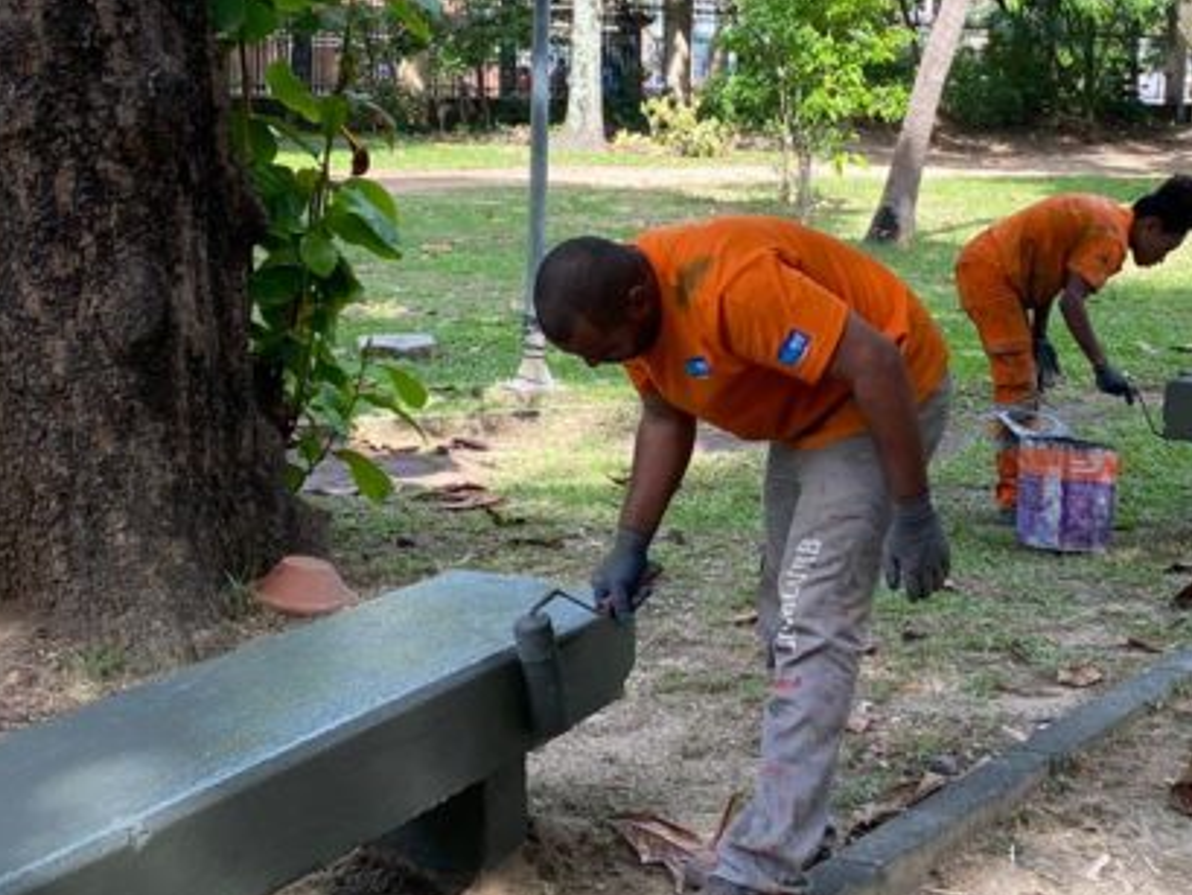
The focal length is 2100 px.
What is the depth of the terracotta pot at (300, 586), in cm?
574.6
